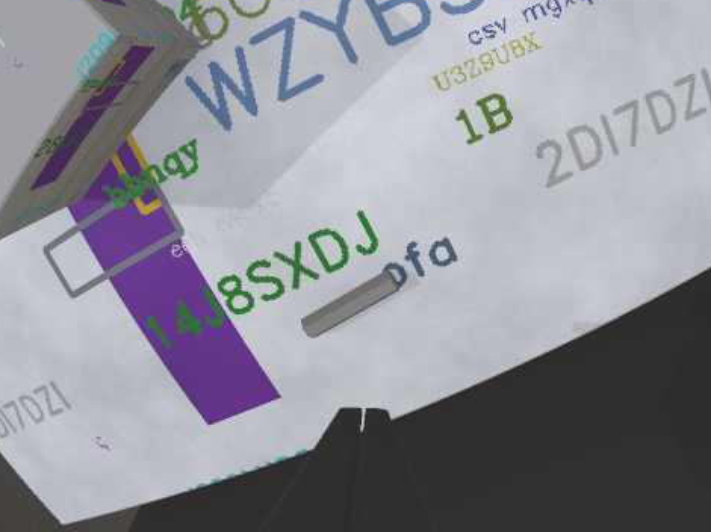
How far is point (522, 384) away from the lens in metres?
0.288

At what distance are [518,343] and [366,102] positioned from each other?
11.5cm

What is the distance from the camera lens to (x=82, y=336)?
0.224 meters

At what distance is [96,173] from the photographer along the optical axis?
0.630 feet

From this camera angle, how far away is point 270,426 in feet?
0.770

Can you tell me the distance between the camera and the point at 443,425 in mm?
292

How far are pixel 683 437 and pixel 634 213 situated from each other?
0.100 metres

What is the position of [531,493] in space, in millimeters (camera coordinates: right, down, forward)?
(77, 102, 215)

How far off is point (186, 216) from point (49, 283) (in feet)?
0.259

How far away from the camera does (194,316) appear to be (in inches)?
8.55

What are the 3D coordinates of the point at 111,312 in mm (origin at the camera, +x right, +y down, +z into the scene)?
(-107, 21, 219)

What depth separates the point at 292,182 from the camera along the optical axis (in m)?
0.196

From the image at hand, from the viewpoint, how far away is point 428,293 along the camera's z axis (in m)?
0.209

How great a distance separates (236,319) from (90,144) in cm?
9.2
